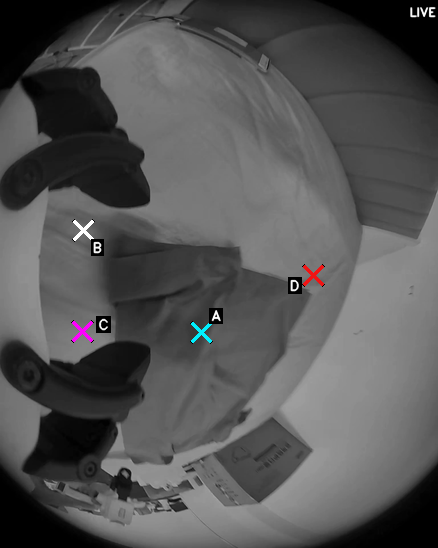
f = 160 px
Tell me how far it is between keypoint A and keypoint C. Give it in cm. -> 13.4
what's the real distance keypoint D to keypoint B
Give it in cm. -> 40.3
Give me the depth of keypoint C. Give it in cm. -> 11.2
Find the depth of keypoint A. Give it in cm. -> 18.8
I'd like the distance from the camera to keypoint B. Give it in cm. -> 9.4
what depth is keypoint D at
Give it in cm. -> 33.1
